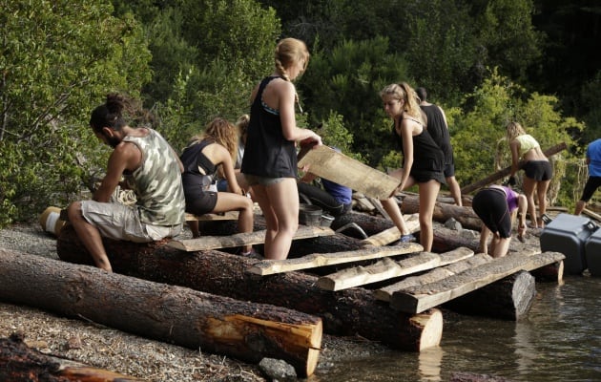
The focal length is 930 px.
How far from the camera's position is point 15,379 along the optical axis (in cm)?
531

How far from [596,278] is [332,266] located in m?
3.53

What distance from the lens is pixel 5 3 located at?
9.30m

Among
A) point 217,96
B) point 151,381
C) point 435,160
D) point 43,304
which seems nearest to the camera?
point 151,381

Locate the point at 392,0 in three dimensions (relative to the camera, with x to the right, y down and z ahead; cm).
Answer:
(217, -448, 2188)

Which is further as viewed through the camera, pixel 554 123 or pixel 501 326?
pixel 554 123

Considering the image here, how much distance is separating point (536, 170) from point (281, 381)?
796 cm

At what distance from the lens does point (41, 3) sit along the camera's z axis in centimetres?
946

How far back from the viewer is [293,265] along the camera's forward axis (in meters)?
7.58

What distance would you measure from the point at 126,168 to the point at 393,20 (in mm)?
15246

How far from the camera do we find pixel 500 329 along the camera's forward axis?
8.16 metres

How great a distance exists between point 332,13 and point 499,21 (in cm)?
404

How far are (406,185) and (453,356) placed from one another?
2.60 metres

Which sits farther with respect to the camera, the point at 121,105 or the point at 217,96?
the point at 217,96

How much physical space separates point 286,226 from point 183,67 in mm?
10791

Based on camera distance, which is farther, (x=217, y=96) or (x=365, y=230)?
(x=217, y=96)

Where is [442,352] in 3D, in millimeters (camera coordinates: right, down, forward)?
(1097, 1252, 7199)

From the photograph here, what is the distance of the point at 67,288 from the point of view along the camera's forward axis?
721 cm

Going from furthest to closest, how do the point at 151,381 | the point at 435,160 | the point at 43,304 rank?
the point at 435,160 > the point at 43,304 > the point at 151,381

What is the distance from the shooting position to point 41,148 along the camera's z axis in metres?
10.1

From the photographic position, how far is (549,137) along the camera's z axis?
55.9ft

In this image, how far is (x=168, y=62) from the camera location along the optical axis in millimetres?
18281

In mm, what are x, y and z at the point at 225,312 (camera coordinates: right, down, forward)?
(-526, 855, 6531)
